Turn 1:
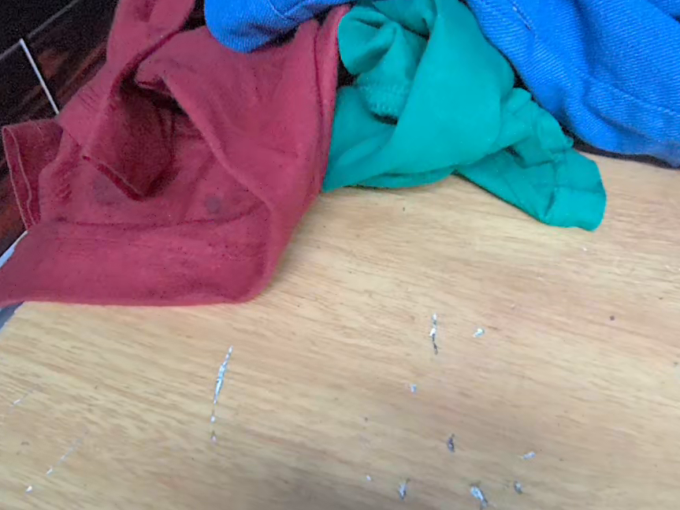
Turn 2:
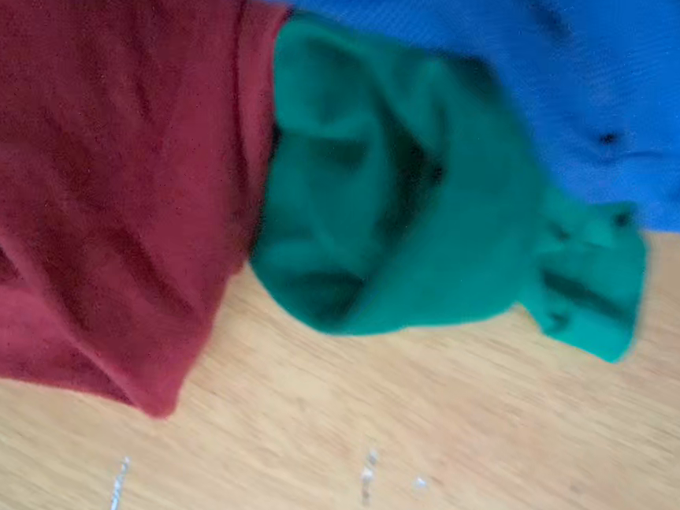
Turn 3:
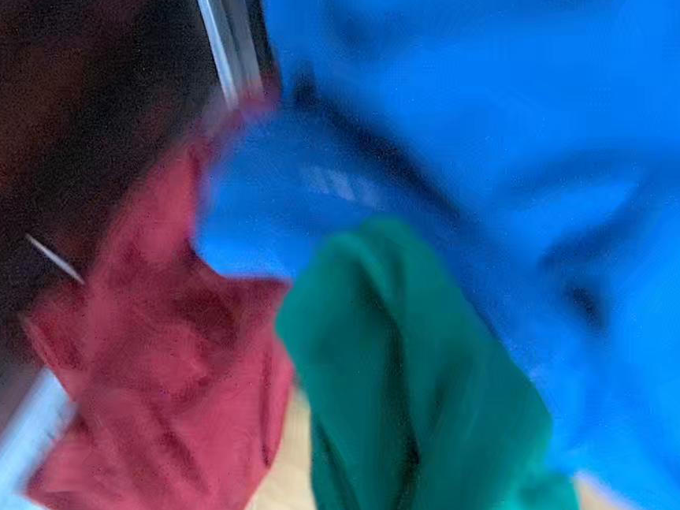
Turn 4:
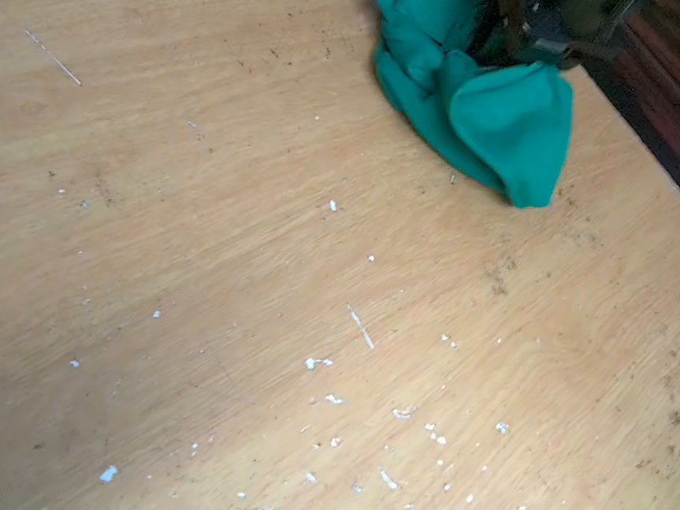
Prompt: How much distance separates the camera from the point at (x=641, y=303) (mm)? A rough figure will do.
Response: approx. 446 mm

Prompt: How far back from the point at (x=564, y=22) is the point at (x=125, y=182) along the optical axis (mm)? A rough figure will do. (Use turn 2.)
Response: approx. 32 mm

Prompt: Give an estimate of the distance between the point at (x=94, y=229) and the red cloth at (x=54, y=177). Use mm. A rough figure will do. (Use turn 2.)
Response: approx. 15 mm

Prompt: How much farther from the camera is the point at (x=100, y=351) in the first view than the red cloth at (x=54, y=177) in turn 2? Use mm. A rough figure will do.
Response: 83 mm

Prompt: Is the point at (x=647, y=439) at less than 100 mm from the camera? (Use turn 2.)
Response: no

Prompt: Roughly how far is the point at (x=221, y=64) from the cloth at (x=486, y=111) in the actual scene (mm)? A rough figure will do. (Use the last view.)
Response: approx. 207 mm

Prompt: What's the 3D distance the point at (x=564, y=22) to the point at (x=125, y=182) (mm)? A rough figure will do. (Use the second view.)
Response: approx. 113 mm

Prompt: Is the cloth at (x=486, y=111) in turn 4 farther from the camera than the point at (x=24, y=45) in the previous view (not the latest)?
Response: yes

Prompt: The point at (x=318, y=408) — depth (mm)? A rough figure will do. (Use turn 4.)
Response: approx. 311 mm

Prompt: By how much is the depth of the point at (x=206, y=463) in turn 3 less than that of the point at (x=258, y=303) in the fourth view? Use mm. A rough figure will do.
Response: 54 mm

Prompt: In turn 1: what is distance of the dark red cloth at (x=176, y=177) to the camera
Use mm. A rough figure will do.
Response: approx. 265 mm

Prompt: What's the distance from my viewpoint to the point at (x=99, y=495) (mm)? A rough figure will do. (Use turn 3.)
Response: approx. 291 mm

